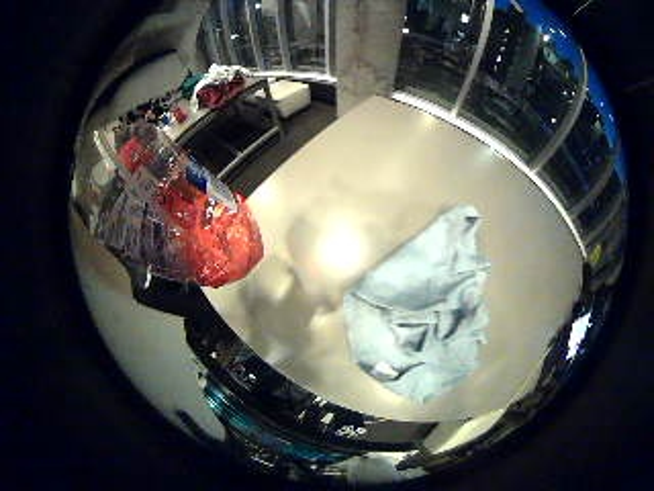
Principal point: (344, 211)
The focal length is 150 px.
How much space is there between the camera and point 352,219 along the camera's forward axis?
0.329 m

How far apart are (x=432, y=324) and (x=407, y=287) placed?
0.081m

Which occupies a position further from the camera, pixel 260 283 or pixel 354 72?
pixel 354 72

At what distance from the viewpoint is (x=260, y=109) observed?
170.9 cm

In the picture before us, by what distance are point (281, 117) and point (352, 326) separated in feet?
6.676

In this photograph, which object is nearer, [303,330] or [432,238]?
[303,330]

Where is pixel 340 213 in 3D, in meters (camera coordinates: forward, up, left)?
(0.336, -0.018, 0.018)

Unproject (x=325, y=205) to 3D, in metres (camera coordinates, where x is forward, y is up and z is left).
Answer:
(0.344, 0.000, 0.051)

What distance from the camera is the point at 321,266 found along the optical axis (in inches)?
10.97

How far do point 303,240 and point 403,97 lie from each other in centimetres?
188.9

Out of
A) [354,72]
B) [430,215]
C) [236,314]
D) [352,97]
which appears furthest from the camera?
[352,97]

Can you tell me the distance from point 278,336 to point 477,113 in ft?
7.817

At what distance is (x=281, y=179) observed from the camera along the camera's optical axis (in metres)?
0.378

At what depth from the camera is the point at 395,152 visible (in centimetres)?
43.8

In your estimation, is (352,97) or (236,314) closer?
(236,314)

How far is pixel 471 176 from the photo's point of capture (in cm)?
41.2

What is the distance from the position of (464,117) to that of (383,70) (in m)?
1.109

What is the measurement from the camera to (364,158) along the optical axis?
1.378 ft

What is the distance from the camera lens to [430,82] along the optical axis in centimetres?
139.0

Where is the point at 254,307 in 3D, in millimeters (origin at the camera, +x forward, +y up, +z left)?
(229, -195, 179)

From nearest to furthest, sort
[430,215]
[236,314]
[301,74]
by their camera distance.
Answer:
[236,314] < [430,215] < [301,74]

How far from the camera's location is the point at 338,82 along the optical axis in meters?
1.277
